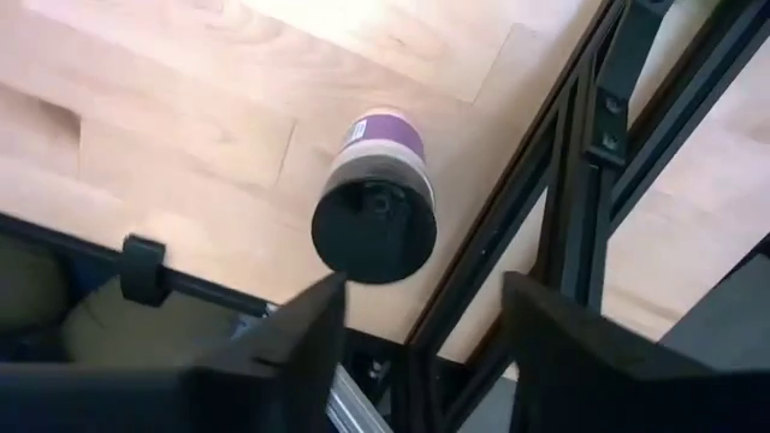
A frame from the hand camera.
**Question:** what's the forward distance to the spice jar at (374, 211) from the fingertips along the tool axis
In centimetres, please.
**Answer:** 3.2 centimetres in the pointing direction.

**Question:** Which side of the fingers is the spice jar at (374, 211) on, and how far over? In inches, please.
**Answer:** About 0.6 inches left, I think.

